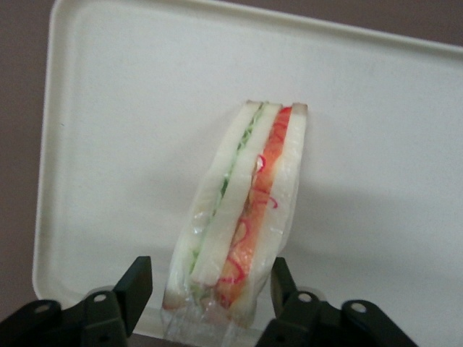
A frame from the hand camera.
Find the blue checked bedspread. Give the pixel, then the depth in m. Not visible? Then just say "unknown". unknown
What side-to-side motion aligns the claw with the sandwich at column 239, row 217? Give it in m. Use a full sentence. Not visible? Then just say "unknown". Taken left-right from the claw, the sandwich at column 239, row 217 is located 0.015 meters right.
